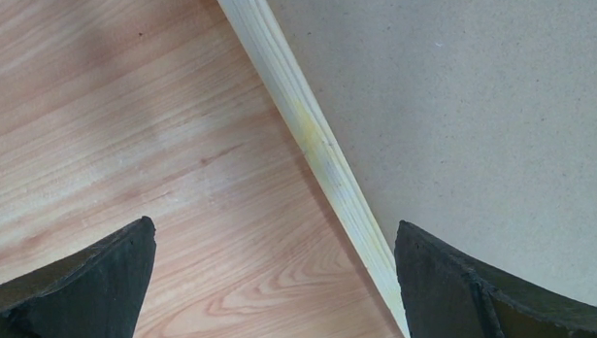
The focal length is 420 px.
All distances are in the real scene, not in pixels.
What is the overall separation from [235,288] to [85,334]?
0.448 ft

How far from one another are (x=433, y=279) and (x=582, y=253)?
183 millimetres

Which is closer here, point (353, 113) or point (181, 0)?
point (181, 0)

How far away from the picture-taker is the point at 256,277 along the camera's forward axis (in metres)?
0.22

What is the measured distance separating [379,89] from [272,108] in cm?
4.7

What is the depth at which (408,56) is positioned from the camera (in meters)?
0.18

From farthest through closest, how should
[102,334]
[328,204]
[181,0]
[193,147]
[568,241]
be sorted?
[568,241]
[328,204]
[193,147]
[181,0]
[102,334]

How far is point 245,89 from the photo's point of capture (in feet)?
0.58

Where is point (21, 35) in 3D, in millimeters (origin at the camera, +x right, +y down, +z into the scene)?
(-105, -51, 154)

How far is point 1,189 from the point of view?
0.18 meters

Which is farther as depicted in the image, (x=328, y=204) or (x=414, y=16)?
(x=328, y=204)

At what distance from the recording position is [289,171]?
7.75 inches

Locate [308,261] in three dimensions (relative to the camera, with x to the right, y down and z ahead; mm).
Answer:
(5, 49, 223)

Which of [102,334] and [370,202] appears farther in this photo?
[370,202]

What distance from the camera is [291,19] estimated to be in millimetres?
166

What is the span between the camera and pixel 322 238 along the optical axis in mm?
217

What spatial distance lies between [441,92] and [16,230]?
8.09 inches

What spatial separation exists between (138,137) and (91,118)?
0.02 meters

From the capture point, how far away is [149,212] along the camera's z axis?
0.20 m

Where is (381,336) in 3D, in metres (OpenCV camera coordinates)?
(0.050, 0.103, 0.257)

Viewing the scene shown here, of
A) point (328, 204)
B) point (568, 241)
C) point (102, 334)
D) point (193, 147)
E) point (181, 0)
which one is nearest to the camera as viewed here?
point (102, 334)

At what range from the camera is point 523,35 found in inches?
7.23

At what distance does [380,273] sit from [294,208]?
2.39 inches
